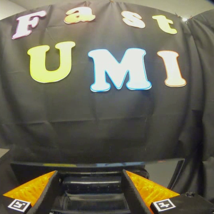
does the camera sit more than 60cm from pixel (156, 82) yes
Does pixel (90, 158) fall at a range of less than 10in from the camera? no
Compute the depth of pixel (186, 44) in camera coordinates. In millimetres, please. 777mm
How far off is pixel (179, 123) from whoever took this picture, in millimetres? 782mm
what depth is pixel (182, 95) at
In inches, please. 30.5in
